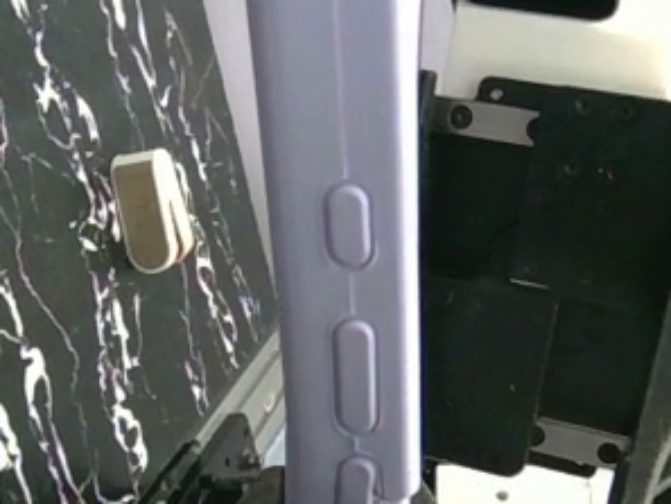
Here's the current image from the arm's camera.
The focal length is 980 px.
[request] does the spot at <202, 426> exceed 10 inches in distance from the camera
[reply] yes
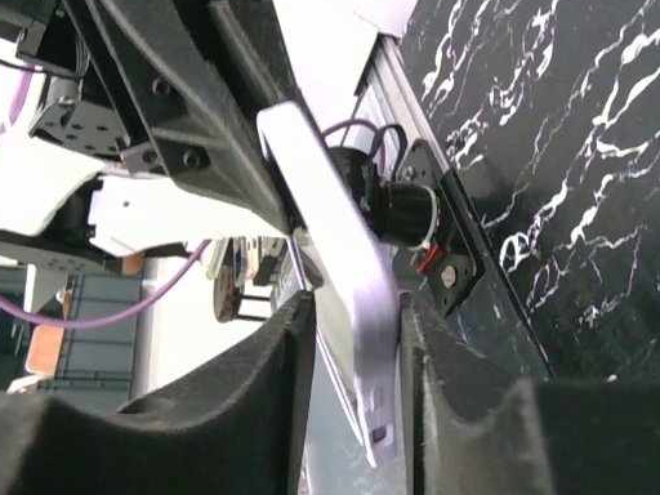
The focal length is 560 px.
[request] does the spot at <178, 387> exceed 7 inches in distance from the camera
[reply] no
